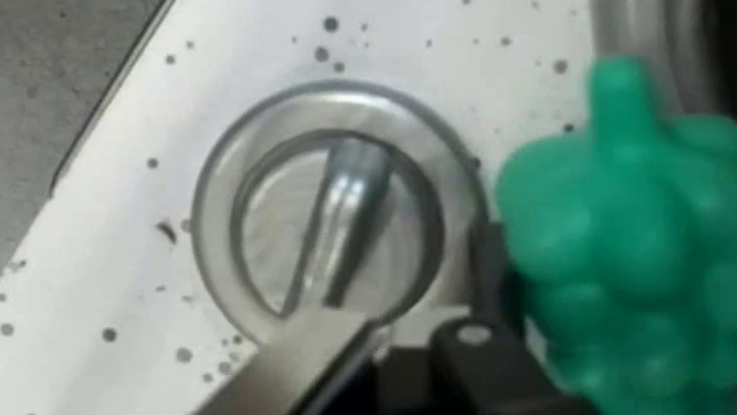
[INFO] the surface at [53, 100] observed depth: 79.0 cm
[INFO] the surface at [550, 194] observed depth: 14.6 cm
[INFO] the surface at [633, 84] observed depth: 14.9 cm
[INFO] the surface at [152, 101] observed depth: 18.8 cm
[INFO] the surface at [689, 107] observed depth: 16.9 cm
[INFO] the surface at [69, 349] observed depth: 20.1 cm
